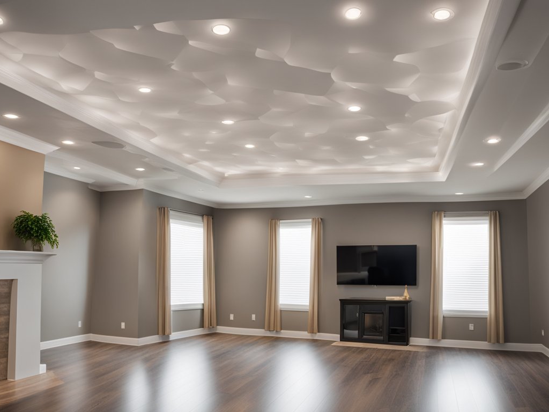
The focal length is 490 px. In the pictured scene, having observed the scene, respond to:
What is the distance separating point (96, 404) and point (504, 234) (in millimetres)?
7157

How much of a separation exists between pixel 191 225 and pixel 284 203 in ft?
6.29

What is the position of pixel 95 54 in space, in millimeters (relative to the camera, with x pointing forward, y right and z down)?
(3704, -1368, -1158)

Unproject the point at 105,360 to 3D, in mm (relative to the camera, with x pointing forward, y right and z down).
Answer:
(6555, -2288, 2084)

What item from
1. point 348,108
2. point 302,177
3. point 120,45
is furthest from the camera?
point 302,177

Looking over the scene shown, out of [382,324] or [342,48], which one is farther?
[382,324]

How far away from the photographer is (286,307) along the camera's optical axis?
9705 millimetres

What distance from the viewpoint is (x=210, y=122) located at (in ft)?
17.8

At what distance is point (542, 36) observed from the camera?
2919mm

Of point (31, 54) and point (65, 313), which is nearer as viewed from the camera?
point (31, 54)

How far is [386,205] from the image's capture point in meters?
9.36

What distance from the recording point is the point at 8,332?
5.17 meters

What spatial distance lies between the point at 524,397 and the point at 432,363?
1817mm

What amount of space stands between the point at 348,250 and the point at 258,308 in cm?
216

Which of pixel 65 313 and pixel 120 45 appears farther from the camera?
pixel 65 313

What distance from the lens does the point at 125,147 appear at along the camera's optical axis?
581 cm

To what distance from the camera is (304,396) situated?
4.98 m

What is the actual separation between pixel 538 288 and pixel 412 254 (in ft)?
6.63

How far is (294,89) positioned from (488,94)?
1.57 m

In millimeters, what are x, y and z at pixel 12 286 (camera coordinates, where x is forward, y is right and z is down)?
(5242, -2866, 875)

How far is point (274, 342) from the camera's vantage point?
8.81 m

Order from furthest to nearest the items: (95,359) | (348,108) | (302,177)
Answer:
(302,177) → (95,359) → (348,108)

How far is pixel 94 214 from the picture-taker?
27.1 feet
